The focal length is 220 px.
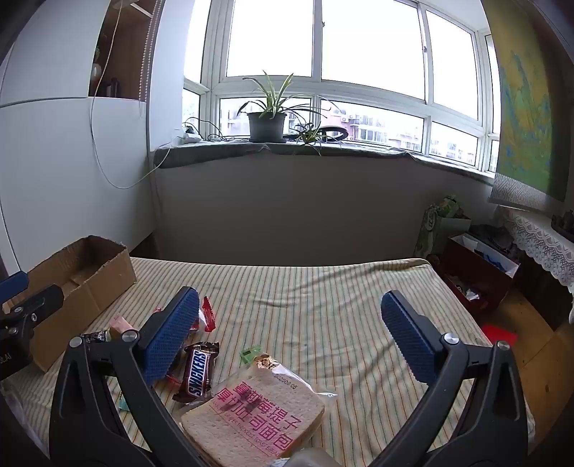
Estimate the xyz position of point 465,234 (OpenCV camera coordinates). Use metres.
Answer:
(0.726, 0.032, 0.691)

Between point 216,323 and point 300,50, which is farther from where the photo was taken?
point 300,50

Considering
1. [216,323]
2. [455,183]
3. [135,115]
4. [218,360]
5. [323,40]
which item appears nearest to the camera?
[218,360]

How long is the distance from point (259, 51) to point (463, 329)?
171.9 cm

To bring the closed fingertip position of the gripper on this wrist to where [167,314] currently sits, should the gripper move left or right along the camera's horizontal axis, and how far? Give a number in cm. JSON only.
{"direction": "left", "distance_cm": 5.1}

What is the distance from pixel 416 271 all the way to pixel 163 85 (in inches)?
42.16

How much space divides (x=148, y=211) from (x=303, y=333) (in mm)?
783

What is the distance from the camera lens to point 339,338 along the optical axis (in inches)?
9.55

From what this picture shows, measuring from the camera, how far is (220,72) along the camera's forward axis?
119.1 centimetres

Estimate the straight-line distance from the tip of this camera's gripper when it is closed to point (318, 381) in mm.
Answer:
141

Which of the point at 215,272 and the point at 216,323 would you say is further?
the point at 215,272

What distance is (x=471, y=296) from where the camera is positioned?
514 millimetres

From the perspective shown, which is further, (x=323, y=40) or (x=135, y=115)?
(x=323, y=40)

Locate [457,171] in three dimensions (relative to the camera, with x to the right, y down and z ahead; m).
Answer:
(0.723, -0.238, 0.721)

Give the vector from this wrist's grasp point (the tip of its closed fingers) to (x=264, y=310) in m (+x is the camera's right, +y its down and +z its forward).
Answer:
(-0.034, 0.077, 0.158)

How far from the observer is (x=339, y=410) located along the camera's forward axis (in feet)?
0.50

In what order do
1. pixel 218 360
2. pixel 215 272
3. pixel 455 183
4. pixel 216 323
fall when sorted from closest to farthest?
pixel 218 360 → pixel 216 323 → pixel 215 272 → pixel 455 183

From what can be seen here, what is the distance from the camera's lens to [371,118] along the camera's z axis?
136.7 centimetres

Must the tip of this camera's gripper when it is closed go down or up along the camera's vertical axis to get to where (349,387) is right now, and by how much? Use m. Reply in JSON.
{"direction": "down", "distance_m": 0.128}

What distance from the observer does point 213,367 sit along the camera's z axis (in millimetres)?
193

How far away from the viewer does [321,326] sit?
0.864 ft

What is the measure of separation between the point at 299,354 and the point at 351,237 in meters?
0.66

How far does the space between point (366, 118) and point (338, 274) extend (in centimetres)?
139.9

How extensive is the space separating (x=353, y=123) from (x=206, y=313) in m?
1.52

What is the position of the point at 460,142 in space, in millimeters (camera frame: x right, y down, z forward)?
(1489, -728, 1371)

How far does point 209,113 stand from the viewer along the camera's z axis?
4.237 feet

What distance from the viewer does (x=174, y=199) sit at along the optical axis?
0.77 m
